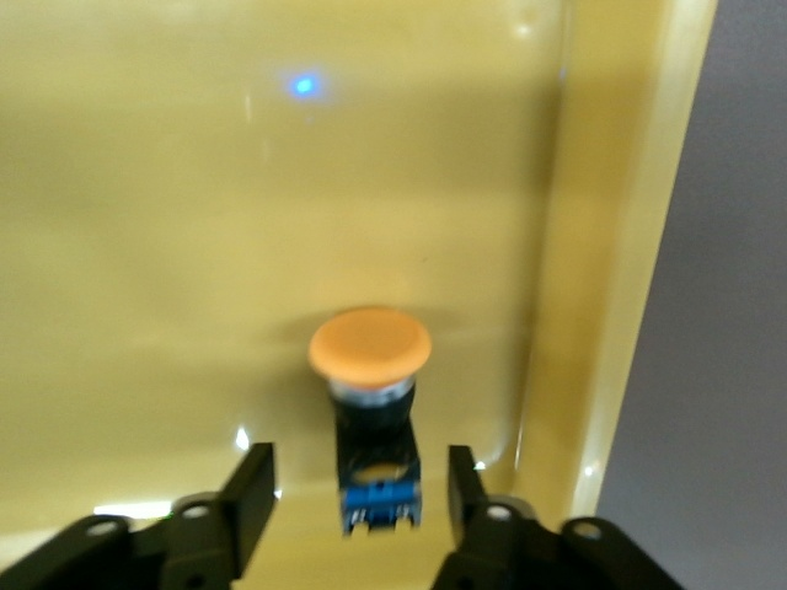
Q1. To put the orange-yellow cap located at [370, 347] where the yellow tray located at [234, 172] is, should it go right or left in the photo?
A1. left

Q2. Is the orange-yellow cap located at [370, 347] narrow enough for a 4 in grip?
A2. yes

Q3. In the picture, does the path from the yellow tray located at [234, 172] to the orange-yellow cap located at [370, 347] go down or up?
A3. down

